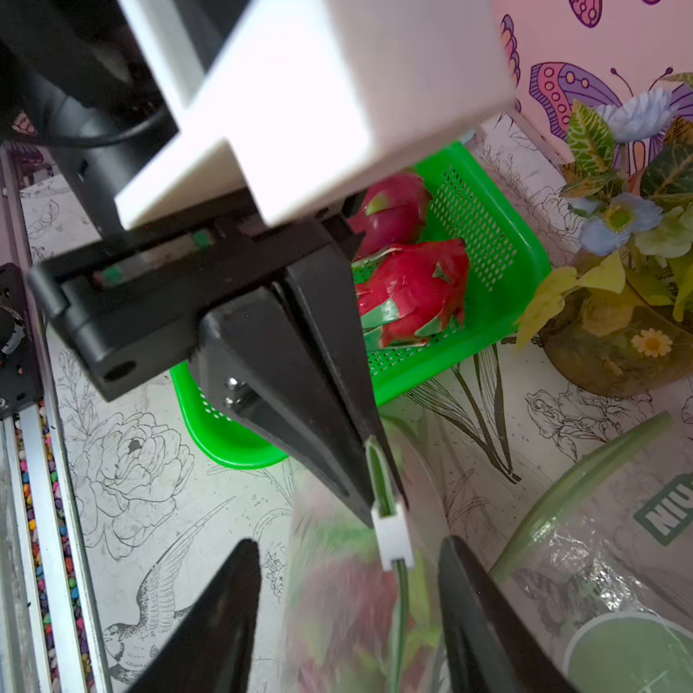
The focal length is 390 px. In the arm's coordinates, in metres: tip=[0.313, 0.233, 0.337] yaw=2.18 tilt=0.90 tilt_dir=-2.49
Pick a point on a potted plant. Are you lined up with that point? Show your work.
Potted plant: at (686, 282)
Spot straight below the gripper: (367, 540)
Error right in the image ≈ 0.234 m
Error up in the image ≈ 0.160 m
Image right, in the arm's axes = (cos(yaw), sin(yaw)) = (cos(2.18), sin(2.18)) = (-0.572, 0.820)
Image up, in the arm's axes = (-sin(yaw), cos(yaw)) = (-0.820, -0.572)
Move = error right · image right + error up · image up = 0.234 · (-0.572, 0.820) + 0.160 · (-0.820, -0.572) = (-0.265, 0.100) m
New position = tip + move = (0.313, 0.233) + (-0.265, 0.100) = (0.048, 0.333) m
Distance to move = √((-0.265)² + 0.100²) = 0.283 m
Lined up (within 0.02 m)? 0.283 ≥ 0.02, so no
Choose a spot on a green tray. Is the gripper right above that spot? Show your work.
Green tray: at (470, 212)
Spot straight below the gripper: (367, 540)
Error right in the image ≈ 0.123 m
Error up in the image ≈ 0.318 m
Image right, in the arm's axes = (cos(yaw), sin(yaw)) = (cos(2.18), sin(2.18)) = (-0.572, 0.820)
Image up, in the arm's axes = (-sin(yaw), cos(yaw)) = (-0.820, -0.572)
Move = error right · image right + error up · image up = 0.123 · (-0.572, 0.820) + 0.318 · (-0.820, -0.572) = (-0.331, -0.081) m
New position = tip + move = (0.313, 0.233) + (-0.331, -0.081) = (-0.018, 0.152) m
Distance to move = √((-0.331)² + (-0.081)²) = 0.341 m
Lined up (within 0.02 m)? 0.341 ≥ 0.02, so no
